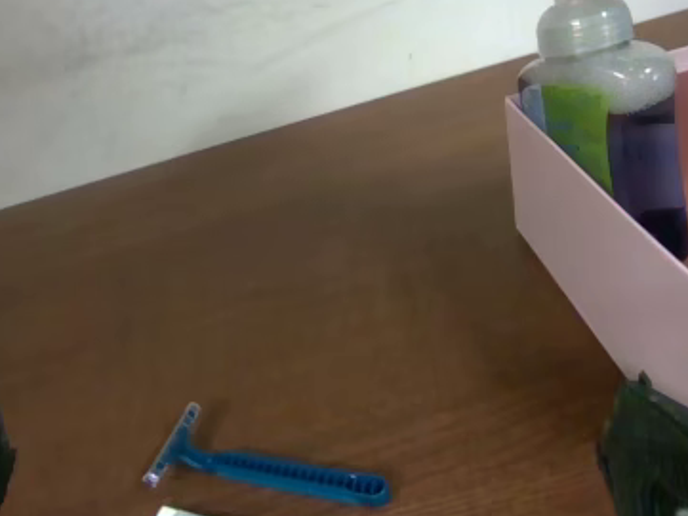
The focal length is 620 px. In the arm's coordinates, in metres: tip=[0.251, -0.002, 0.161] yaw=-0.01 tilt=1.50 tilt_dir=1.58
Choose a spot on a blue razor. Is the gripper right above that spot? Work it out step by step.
Blue razor: at (273, 473)
Going straight down, the gripper lands: below the picture
Error right in the picture: about -0.060 m
Error up in the picture: about 0.116 m
Picture right, in the arm's axes = (cos(yaw), sin(yaw)) = (cos(-0.01), sin(-0.01)) = (1.000, -0.010)
Picture up, in the arm's axes = (-sin(yaw), cos(yaw)) = (0.010, 1.000)
Move = error right * picture right + error up * picture up = -0.060 * (1.000, -0.010) + 0.116 * (0.010, 1.000) = (-0.059, 0.117) m
Goal = tip + move = (0.251, -0.002) + (-0.059, 0.117) = (0.192, 0.115) m
Length of the move = sqrt((-0.059)^2 + 0.117^2) = 0.131 m
Lined up (within 0.02 m)? 0.131 >= 0.02, so no
